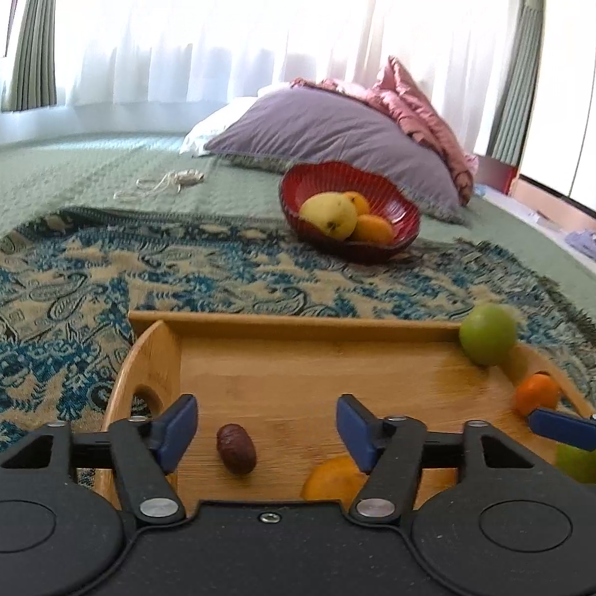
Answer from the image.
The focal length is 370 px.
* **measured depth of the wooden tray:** 0.297 m
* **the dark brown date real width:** 0.020 m
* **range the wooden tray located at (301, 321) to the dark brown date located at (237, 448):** 0.134 m
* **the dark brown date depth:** 0.188 m
